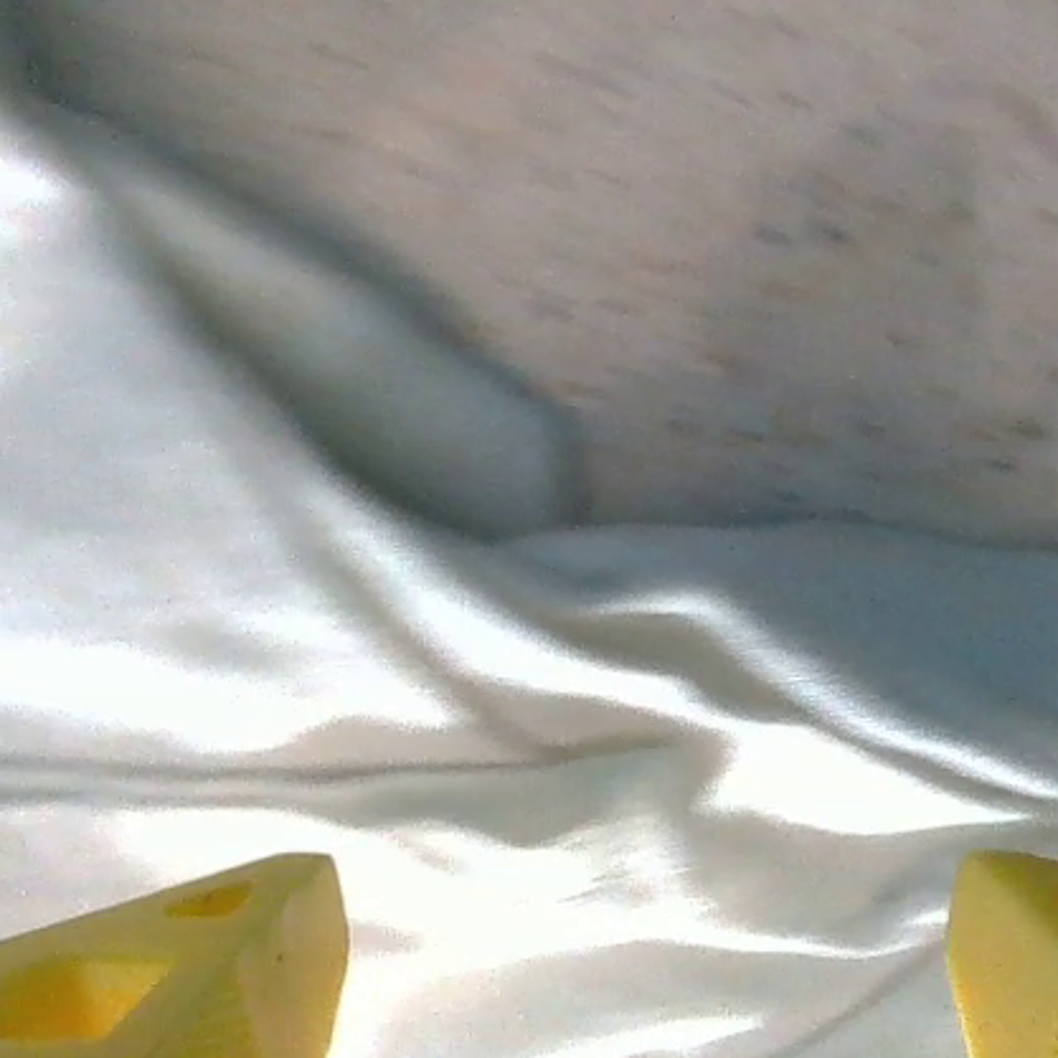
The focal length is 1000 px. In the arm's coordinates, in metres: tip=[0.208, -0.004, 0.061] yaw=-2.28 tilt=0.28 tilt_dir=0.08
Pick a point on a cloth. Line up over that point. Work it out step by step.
Cloth: pixel (645, 790)
Going straight down, the gripper lands at: (710, 699)
Offset right in the picture ~ -0.011 m
Offset up in the picture ~ -0.017 m
Picture right, in the arm's axes = (cos(yaw), sin(yaw)) = (cos(-2.28), sin(-2.28)) = (-0.651, -0.759)
Picture up, in the arm's axes = (-sin(yaw), cos(yaw)) = (0.759, -0.651)
Move = offset right * picture right + offset up * picture up = -0.011 * (-0.651, -0.759) + (-0.017) * (0.759, -0.651) = (-0.006, 0.019) m
Goal = tip + move = (0.208, -0.004) + (-0.006, 0.019) = (0.202, 0.015) m
Length of the move = sqrt((-0.006)**2 + 0.019**2) = 0.01992 m
Lined up before the move (within 0.02 m)? 0.01992 < 0.02, so yes
